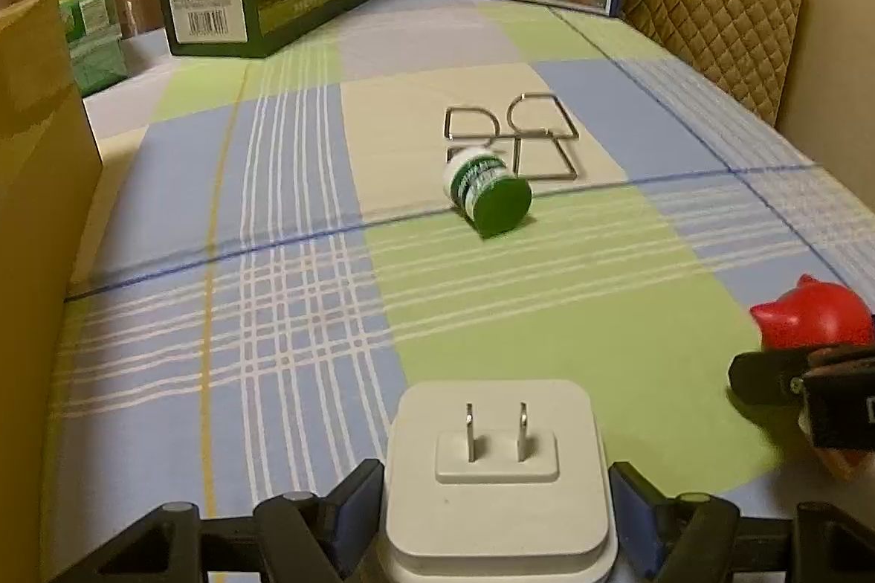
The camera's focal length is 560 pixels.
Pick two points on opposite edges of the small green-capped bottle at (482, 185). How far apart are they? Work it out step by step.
Actual span ≈ 4.6 cm
Opposite edges: (453, 154), (518, 224)
Span in the image = √((518 − 453)² + (224 − 154)²) = 96 px
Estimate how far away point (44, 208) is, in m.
0.20
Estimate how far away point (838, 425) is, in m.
0.11
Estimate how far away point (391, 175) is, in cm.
28.7
